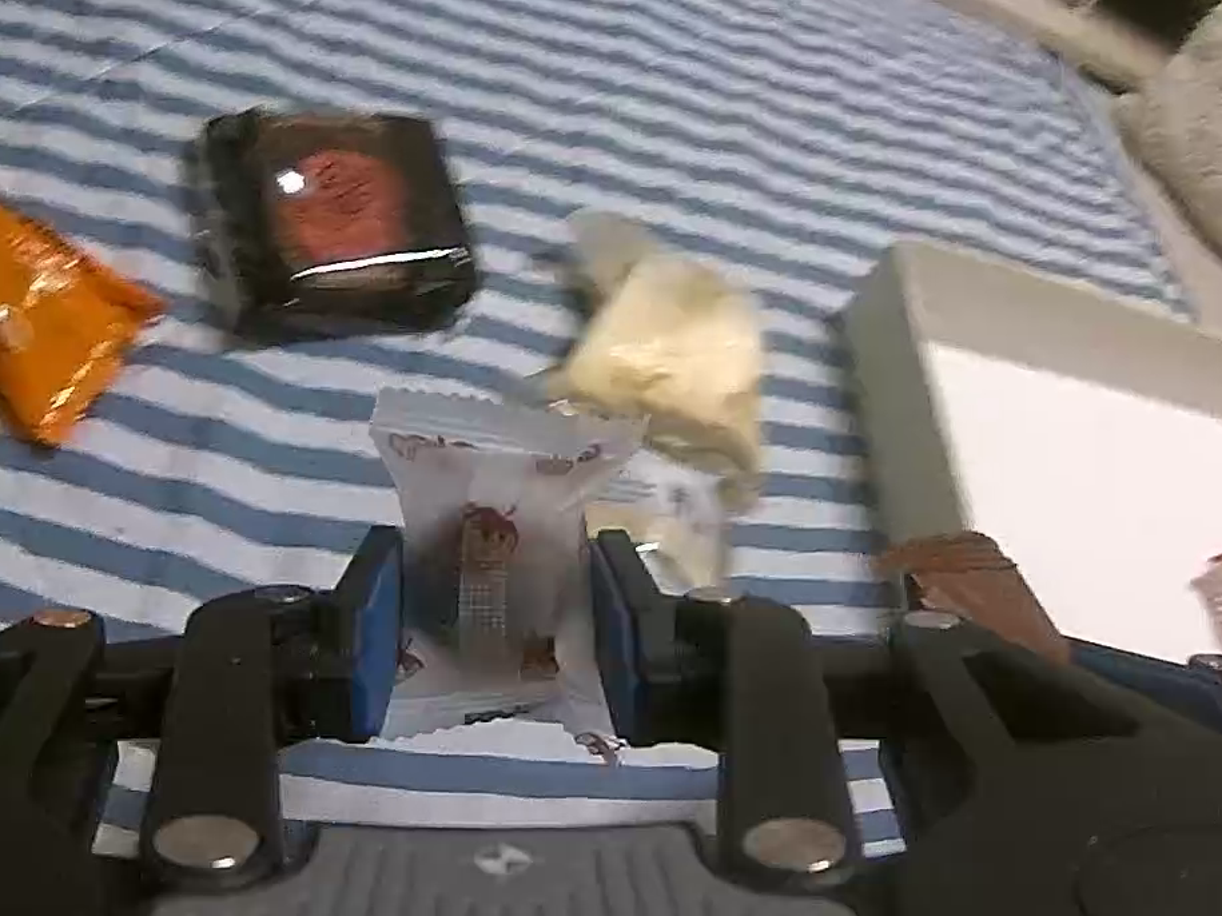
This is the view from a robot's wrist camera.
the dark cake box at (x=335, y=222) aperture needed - 3.2 inches
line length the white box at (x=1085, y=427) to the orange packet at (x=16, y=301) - 17.4 inches
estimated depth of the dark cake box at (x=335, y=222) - 11.7 inches
